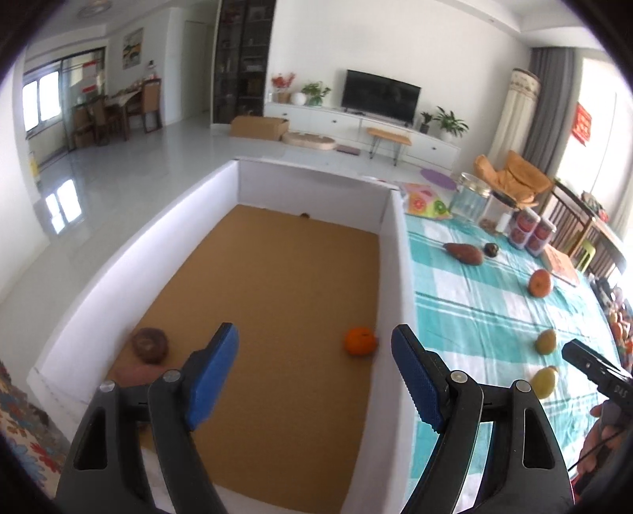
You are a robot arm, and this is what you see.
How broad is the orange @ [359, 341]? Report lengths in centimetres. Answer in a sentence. Side to side, the width of the orange @ [359, 341] is about 3.8 centimetres.
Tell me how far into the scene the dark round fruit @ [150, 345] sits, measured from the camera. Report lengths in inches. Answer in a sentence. The dark round fruit @ [150, 345] is at a depth of 8.2 inches.
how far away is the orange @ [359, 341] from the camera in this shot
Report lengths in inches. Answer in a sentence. From the viewpoint of this photo, the orange @ [359, 341] is 10.1 inches away.
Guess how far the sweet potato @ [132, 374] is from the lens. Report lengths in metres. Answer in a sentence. Measured from the camera, the sweet potato @ [132, 374] is 0.190 metres away.
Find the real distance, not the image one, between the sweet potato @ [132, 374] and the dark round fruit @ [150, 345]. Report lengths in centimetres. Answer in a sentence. The 3D distance between the sweet potato @ [132, 374] and the dark round fruit @ [150, 345] comes to 4.4 centimetres.
